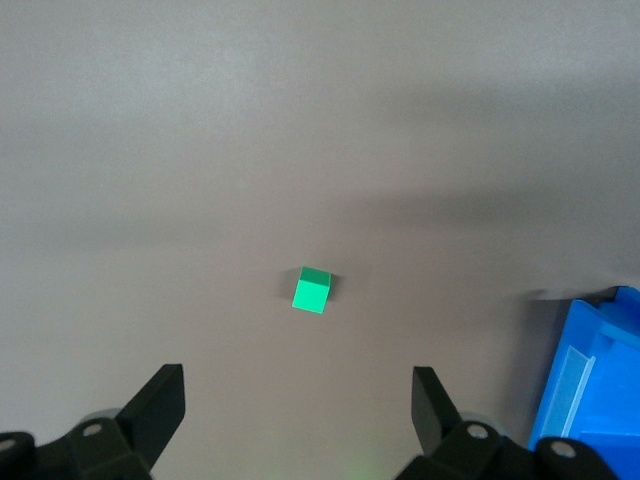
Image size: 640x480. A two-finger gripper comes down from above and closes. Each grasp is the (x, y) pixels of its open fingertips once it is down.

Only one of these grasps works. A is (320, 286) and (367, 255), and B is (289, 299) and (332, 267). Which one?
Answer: B

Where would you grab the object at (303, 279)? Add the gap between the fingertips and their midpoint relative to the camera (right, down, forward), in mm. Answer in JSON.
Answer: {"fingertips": [[289, 280], [336, 292]], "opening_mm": 56, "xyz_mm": [-12, 48, 444]}

